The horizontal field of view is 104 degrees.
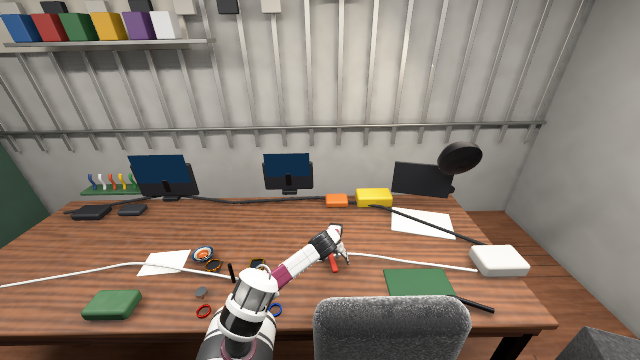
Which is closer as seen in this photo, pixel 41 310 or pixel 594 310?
pixel 41 310

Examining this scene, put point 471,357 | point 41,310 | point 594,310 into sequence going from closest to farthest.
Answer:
point 41,310 < point 471,357 < point 594,310

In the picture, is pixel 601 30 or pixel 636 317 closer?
pixel 636 317

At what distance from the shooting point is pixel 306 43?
88.29 inches

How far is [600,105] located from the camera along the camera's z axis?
2.088m

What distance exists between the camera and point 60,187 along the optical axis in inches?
118.45

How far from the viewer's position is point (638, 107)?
1.840 meters

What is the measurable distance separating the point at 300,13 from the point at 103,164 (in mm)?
2700

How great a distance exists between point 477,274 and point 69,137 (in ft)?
12.879

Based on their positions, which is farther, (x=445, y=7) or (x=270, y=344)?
(x=445, y=7)

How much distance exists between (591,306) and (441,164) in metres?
1.914

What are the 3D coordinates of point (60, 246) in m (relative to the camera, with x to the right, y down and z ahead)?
(-1.755, 0.450, 1.707)

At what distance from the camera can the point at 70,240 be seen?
1.756 m

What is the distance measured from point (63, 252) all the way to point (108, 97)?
159.5 cm

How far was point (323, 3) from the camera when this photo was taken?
2.131 m

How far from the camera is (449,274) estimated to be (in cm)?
145.2

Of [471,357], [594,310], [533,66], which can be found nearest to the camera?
[471,357]

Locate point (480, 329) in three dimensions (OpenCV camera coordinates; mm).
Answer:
(767, 715, 1207)

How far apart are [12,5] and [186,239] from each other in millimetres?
2370

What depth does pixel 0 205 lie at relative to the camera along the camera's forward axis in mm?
2679

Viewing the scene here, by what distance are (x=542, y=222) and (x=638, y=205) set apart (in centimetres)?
84.7

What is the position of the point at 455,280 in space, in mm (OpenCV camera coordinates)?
(760, 564, 1416)

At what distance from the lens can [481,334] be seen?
1264mm
